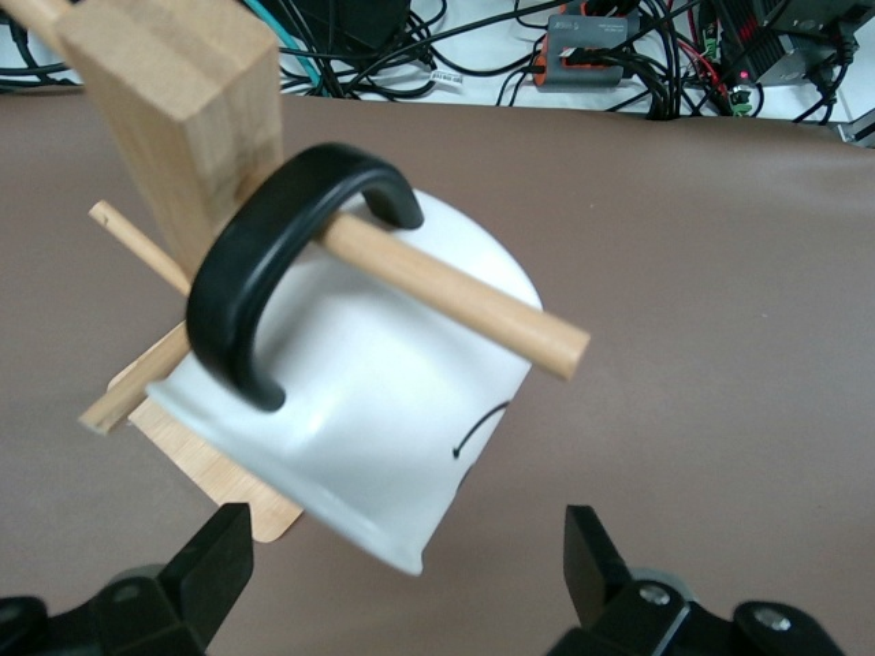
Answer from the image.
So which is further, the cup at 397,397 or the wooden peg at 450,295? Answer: cup
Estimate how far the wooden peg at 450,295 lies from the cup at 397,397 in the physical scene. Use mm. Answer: 38
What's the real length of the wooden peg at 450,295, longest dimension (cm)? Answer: 5.6
